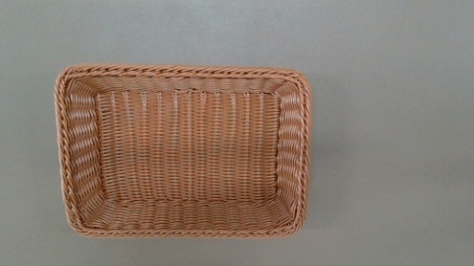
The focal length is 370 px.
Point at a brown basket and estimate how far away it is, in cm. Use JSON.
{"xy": [175, 151], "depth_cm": 56.9}
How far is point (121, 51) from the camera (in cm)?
53.9
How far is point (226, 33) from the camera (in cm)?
54.2
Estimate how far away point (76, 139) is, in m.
0.52
